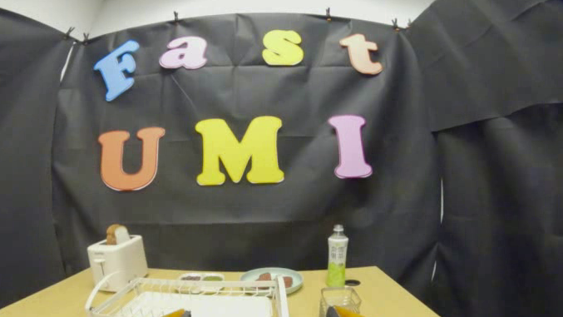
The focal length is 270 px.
### Can you tell me whether the spot at pixel (131, 259) or the spot at pixel (183, 48) is closer to the camera?
A. the spot at pixel (183, 48)
B. the spot at pixel (131, 259)
B.

### Depth reading at the spot at pixel (171, 20)?
A. 10.9 in
B. 28.0 in
C. 17.5 in
D. 44.8 in
D.

### What's the camera depth reading for the spot at pixel (190, 199)?
A. 137.0 in
B. 38.8 in
C. 72.9 in
D. 257.5 in
B.

### The spot at pixel (195, 59) is how far from the camera?
A. 85.1 in
B. 43.0 in
B.

### At what distance from the camera does the spot at pixel (431, 174) appear?
A. 19.1 in
B. 40.9 in
B.

